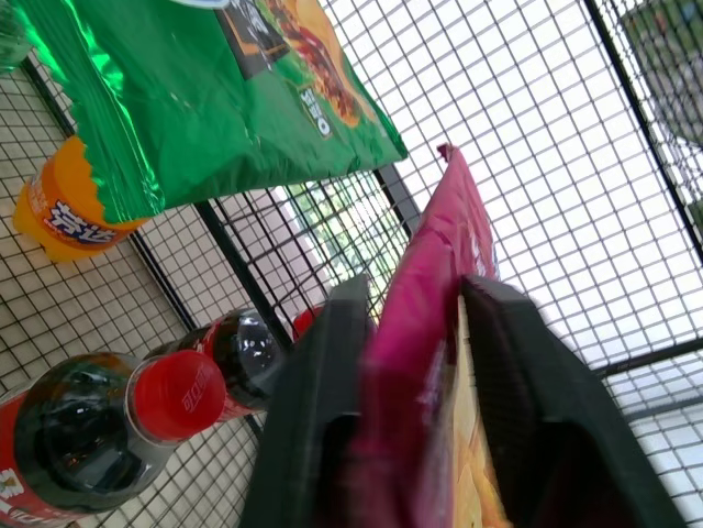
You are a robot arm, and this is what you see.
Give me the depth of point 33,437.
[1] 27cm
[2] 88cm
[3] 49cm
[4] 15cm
4
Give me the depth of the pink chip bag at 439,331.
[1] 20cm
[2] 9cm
2
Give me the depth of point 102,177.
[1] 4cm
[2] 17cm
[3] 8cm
3
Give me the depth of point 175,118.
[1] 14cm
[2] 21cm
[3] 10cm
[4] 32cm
3
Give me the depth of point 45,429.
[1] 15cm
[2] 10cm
1
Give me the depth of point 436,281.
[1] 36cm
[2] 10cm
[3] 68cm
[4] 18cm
2
